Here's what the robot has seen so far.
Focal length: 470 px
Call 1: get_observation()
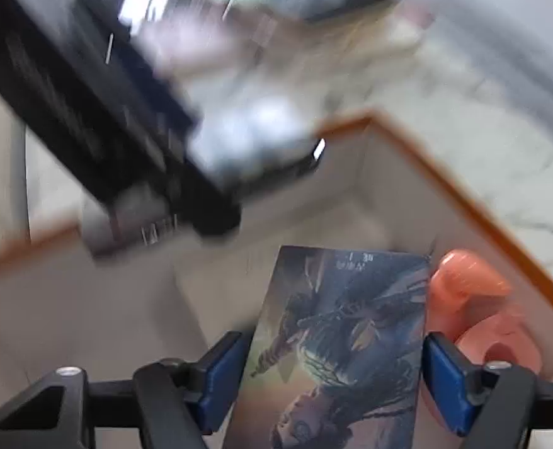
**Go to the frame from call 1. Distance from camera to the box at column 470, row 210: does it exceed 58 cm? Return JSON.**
{"result": false}

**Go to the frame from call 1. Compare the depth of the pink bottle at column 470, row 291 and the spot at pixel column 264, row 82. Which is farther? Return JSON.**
{"result": "spot at pixel column 264, row 82"}

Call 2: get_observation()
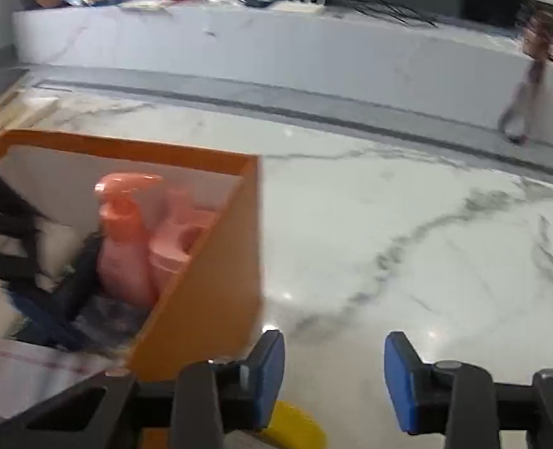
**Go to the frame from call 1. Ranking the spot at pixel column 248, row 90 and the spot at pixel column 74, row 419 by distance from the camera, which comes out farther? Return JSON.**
{"result": "spot at pixel column 248, row 90"}

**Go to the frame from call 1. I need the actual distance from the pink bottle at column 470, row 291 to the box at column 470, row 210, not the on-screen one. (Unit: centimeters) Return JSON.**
{"result_cm": 5.5}

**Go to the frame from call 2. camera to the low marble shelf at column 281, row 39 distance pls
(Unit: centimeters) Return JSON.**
{"result_cm": 168.9}

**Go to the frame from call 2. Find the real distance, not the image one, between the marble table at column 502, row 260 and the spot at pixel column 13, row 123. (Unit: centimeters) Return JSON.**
{"result_cm": 64.2}

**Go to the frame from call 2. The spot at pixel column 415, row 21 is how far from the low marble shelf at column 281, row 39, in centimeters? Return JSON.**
{"result_cm": 51.3}

